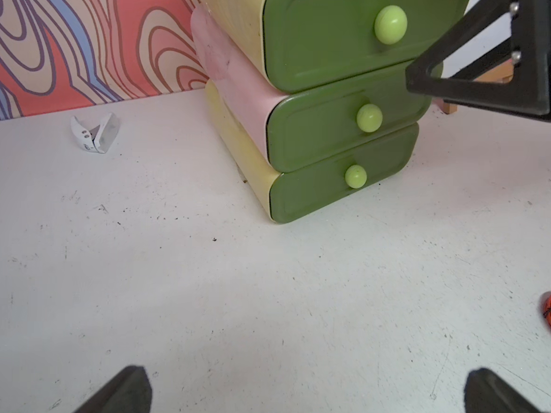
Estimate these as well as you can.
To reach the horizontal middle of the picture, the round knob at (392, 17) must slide left.
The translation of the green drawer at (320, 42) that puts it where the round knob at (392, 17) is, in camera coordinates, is 5.3 cm right, 2.1 cm up and 0.8 cm forward.
